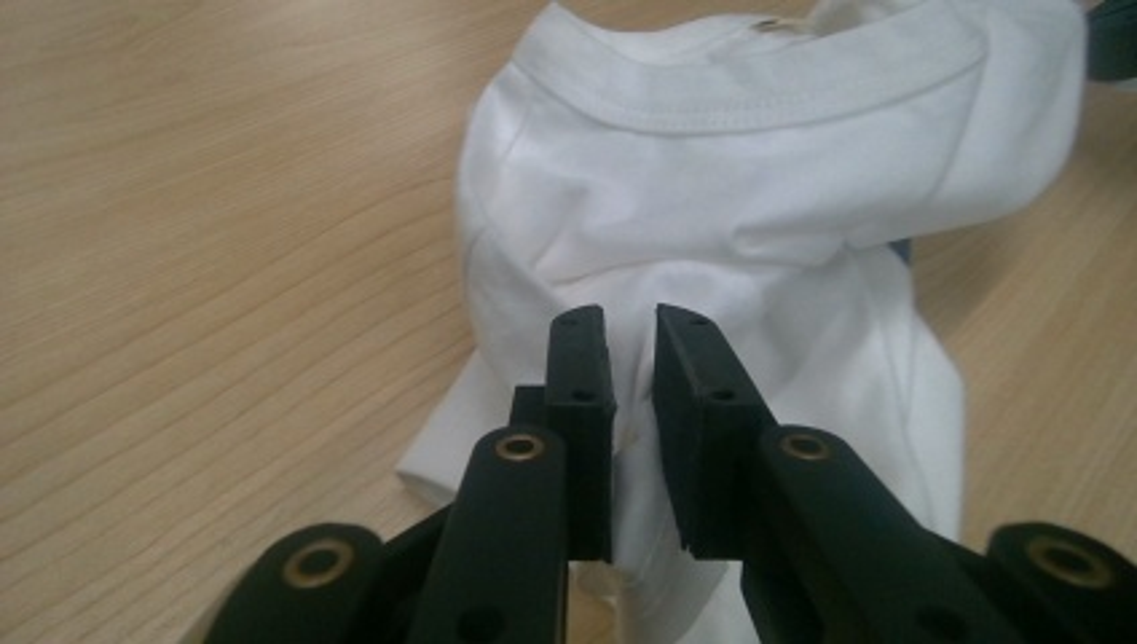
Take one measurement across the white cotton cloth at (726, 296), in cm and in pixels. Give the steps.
Real size ≈ 14.7 cm
Endpoints: (461, 243), (934, 338)
Apparent size = √((934 - 461)² + (338 - 243)²) = 482 px
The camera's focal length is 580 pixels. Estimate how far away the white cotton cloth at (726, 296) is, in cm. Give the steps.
Distance = focal length · real size / apparent size = 580 · 14.7 / 482 = 17.7 cm
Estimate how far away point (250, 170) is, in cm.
19.8
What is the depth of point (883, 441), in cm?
15.3
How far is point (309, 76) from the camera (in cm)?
22.8
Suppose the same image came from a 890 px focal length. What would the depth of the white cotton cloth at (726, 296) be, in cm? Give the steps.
Distance = focal length · real size / apparent size = 890 · 14.7 / 482 = 27.1 cm
